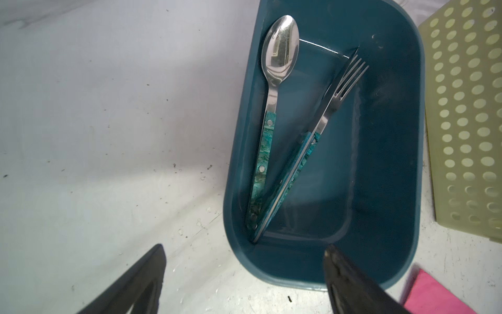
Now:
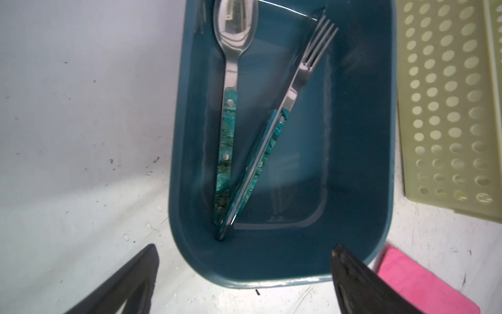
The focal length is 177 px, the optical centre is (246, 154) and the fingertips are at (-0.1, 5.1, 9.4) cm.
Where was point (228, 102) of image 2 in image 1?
[268, 122]
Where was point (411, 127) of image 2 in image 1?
[442, 154]
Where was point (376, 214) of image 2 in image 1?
[401, 237]
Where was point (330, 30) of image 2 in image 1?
[361, 67]
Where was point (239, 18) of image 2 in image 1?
[283, 55]
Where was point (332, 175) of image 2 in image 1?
[358, 197]
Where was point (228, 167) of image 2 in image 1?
[263, 179]
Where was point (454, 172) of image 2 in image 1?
[488, 200]
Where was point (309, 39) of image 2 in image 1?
[342, 73]
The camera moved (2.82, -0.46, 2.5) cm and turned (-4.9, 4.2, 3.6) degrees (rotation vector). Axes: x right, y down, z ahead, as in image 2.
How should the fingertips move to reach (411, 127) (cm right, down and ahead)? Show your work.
In image 1: (442, 154)
Lens distortion: small
Without the rotation = (442, 154) rotated by (4.9, -4.2, -3.6) degrees = (416, 128)
Shift in x = 416 - 411 = 5 px, too small to triangulate
Depth ≈ 21.5 cm
Right of the camera ≈ 20.3 cm
Down from the camera ≈ -3.1 cm
Offset = (right, down, depth) - fingertips = (20.3, -3.1, 21.5) - (-0.1, 5.1, 9.4) = (20.4, -8.2, 12.1) cm
Between the fingers? no
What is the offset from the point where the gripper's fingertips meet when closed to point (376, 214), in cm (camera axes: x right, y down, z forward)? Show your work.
In image 1: (401, 237)
Lens distortion: small, but non-square pixels can throw off triangulation
Depth ≈ 13.9 cm
Right of the camera ≈ 10.3 cm
Down from the camera ≈ 4.4 cm
Offset = (right, down, depth) - fingertips = (10.3, 4.4, 13.9) - (-0.1, 5.1, 9.4) = (10.4, -0.7, 4.5) cm
Between the fingers? no
